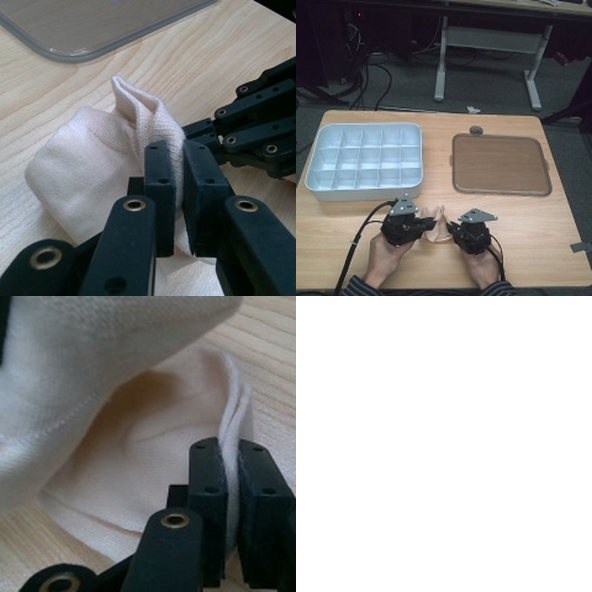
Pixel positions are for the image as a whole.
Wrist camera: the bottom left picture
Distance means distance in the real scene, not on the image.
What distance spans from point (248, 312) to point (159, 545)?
0.133 m

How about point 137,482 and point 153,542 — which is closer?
point 153,542

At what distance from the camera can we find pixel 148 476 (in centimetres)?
10.2

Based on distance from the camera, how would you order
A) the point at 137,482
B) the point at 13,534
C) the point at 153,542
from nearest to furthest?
the point at 153,542, the point at 137,482, the point at 13,534

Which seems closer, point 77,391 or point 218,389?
point 77,391

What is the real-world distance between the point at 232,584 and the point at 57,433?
6.1 centimetres

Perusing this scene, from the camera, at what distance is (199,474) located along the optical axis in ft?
0.258

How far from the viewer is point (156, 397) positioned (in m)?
0.119

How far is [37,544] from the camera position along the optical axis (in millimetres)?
119

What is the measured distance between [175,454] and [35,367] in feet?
0.150

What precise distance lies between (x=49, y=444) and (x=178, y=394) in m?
0.049

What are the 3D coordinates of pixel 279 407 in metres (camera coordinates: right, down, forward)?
(0.050, -0.014, 0.125)

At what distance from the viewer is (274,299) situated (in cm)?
15.8

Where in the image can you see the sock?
(125, 386)

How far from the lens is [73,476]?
0.368ft

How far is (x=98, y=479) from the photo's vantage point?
109 mm

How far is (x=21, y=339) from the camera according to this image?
0.071 m

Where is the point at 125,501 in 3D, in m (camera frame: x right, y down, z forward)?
(-0.006, 0.017, 0.102)
